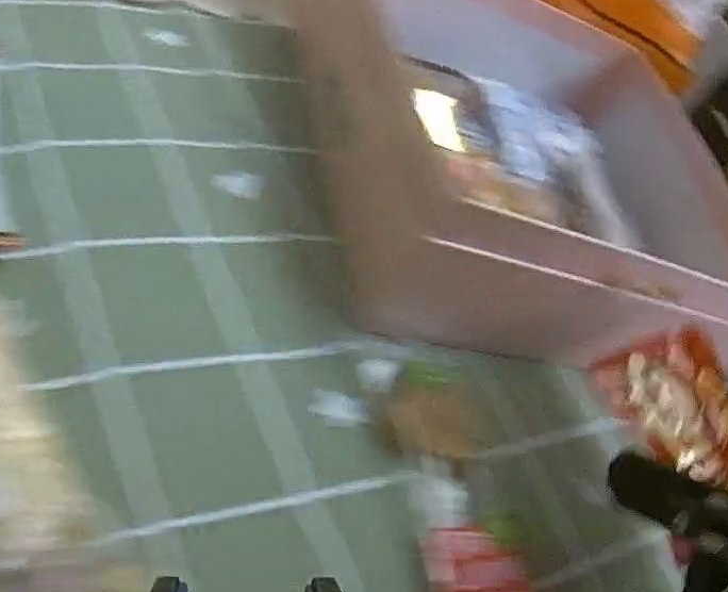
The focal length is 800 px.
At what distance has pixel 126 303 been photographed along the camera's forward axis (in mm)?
243

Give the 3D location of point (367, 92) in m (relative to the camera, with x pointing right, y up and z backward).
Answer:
(0.003, 0.080, -0.308)

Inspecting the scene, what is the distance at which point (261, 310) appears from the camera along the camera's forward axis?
0.268 m

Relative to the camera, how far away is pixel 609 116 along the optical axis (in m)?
0.456

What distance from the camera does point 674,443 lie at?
0.224 metres

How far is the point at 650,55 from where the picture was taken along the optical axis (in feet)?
1.504

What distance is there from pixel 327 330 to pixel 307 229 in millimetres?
47

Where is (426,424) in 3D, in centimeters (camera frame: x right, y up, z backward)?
(2.2, -4.3, -27.1)

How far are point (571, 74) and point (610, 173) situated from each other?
2.43 inches

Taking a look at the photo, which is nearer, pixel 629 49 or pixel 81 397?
pixel 81 397

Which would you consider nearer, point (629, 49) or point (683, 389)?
point (683, 389)

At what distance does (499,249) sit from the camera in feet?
0.860

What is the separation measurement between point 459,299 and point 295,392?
0.222ft

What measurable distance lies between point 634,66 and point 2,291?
1.227 ft

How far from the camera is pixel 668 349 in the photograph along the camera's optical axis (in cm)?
24.2

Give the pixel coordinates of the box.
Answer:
(516, 202)

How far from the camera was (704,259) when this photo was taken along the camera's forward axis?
38.0 cm

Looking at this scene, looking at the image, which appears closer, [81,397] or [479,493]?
[81,397]
